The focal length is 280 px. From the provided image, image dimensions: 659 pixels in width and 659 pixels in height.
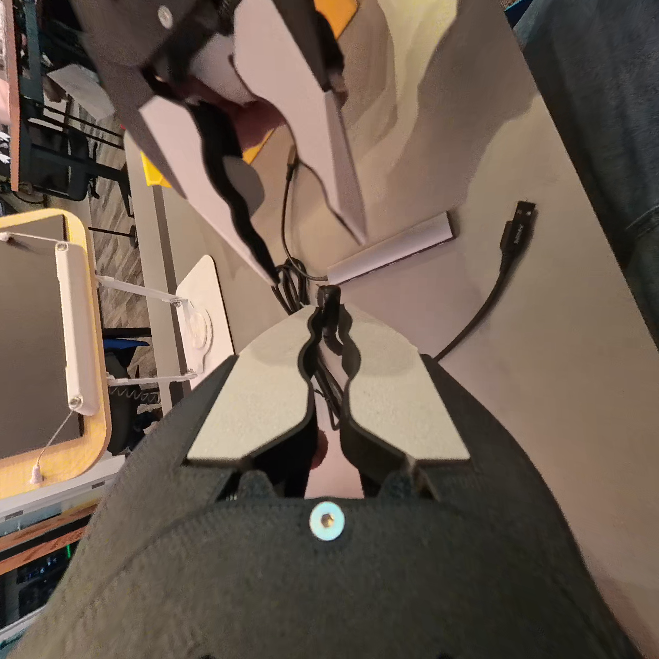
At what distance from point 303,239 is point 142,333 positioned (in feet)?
6.75

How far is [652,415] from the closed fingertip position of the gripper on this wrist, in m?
0.18

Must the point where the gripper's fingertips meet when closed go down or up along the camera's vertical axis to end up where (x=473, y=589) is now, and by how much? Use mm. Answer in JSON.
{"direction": "down", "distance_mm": 49}

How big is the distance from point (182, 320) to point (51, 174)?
9.842 ft

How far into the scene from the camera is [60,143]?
88.29 inches

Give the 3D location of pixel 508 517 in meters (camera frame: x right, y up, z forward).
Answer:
(0.034, -0.036, 0.053)

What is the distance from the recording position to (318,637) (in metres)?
0.04

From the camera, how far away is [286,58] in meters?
0.11

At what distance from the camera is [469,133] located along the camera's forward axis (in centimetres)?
20.0

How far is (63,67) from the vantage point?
2368 millimetres

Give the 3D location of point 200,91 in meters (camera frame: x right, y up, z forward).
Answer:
(-0.067, 0.123, 0.143)

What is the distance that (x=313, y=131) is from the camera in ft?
0.39

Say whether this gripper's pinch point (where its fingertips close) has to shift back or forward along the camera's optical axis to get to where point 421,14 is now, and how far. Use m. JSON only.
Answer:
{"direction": "forward", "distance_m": 0.076}

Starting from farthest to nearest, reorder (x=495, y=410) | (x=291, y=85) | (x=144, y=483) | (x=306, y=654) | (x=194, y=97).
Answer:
1. (x=495, y=410)
2. (x=194, y=97)
3. (x=291, y=85)
4. (x=144, y=483)
5. (x=306, y=654)

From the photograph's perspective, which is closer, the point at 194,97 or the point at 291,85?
the point at 291,85

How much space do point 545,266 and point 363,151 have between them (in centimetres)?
18.5

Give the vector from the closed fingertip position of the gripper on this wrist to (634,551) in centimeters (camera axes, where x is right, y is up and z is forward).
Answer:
(16.9, -13.4, 1.1)

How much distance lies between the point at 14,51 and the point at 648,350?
2.89 meters

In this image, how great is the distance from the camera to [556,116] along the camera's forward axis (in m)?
0.21

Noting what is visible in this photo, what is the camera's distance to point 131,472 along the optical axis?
0.06 meters

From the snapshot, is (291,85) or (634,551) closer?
(291,85)

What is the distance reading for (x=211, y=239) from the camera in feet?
1.48

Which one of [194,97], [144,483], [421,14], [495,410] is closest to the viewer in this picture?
[144,483]

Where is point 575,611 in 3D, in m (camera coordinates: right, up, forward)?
(0.037, -0.043, 0.042)

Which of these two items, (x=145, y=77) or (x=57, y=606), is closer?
(x=57, y=606)

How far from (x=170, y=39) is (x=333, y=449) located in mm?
315

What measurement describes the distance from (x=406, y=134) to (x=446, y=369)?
7.74 inches
